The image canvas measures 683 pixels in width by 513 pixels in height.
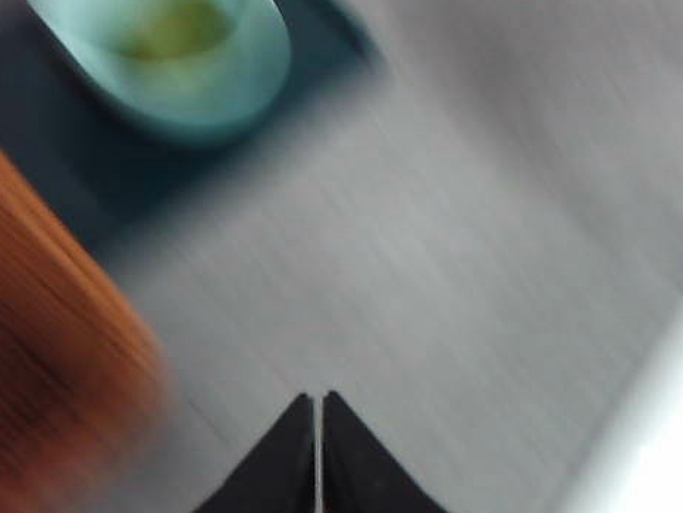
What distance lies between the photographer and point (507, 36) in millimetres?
501

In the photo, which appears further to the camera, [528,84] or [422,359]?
[528,84]

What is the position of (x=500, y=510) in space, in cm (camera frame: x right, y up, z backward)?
(8.0, -12.9, -34.2)

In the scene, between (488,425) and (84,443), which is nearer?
(84,443)

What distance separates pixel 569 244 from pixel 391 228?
120 millimetres

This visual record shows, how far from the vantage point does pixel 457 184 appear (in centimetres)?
42.7

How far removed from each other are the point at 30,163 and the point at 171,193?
0.07 m

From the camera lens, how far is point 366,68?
0.45 metres

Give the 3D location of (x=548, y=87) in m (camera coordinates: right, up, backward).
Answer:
(0.150, 0.123, -0.491)

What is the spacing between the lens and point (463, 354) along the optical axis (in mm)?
375

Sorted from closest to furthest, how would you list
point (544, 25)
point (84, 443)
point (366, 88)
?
point (84, 443) → point (366, 88) → point (544, 25)

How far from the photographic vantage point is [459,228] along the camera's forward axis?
41.2 cm

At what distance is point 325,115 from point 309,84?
2.4cm

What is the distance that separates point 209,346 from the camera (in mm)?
337

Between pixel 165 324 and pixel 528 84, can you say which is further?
pixel 528 84

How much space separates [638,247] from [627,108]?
121mm

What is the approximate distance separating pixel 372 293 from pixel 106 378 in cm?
16.3

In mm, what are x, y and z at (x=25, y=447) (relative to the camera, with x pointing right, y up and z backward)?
(-136, -83, -286)

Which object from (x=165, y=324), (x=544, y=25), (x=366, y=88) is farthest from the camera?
(x=544, y=25)

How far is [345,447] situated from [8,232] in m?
0.23

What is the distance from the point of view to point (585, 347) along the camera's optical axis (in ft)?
1.31

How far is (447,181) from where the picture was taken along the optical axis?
42.6 cm

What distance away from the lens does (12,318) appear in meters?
0.30
